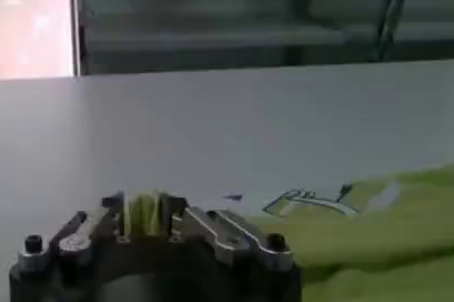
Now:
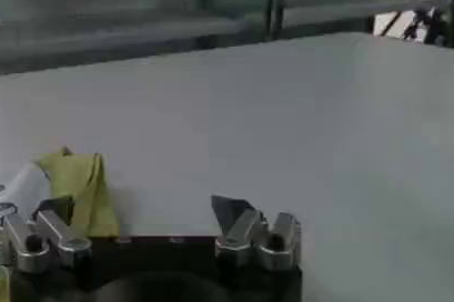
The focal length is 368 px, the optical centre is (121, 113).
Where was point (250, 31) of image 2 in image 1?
[355, 44]
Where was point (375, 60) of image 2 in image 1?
out of view
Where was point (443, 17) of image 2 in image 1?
out of view
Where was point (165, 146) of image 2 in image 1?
[383, 163]
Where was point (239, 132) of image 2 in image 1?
out of view
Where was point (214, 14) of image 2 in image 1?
[313, 23]
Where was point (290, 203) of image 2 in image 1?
out of view
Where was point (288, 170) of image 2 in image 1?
out of view
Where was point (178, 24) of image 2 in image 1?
[279, 31]
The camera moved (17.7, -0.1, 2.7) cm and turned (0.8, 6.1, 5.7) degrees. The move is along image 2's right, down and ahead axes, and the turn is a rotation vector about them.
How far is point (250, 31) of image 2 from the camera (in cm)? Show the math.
In image 1: (355, 44)
Lens distortion: small
With the camera's turn undone = (355, 44) rotated by (-0.8, -6.1, -5.7) degrees = (296, 33)
Shift in x = 296 − 250 = 46 px
Pixels from centre = 296 − 121 = 175 px
Depth = (focal length × move right − pixels from centre × move ahead) / shift = (368 × 17.7 − 175 × 2.7) / 46 = (6513.6 − 472.5) / 46 = 6041.1 / 46 = 131.3 cm
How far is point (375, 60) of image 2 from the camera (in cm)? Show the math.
In image 1: out of view, so can't triangulate
Estimated depth ≈ 57.4 cm
